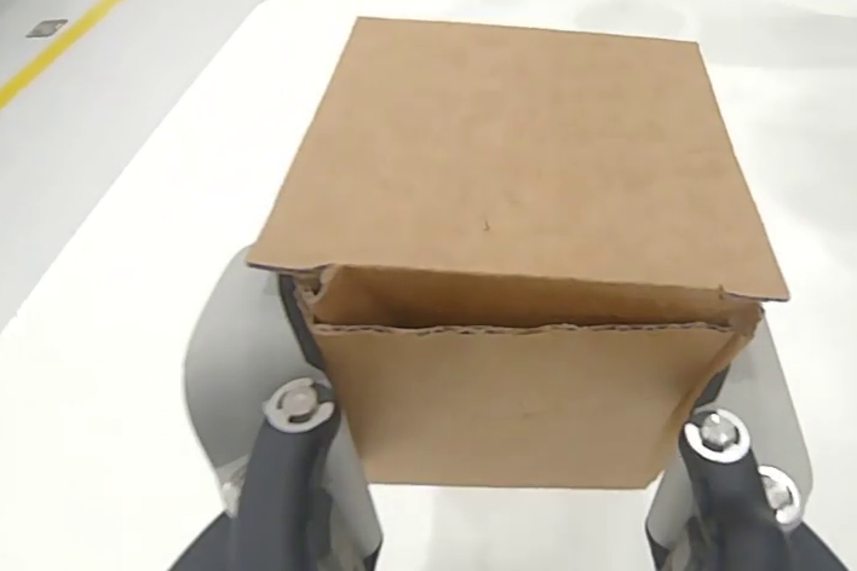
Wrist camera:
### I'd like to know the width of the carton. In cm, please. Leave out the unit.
8.1

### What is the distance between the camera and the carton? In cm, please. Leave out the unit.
9.4

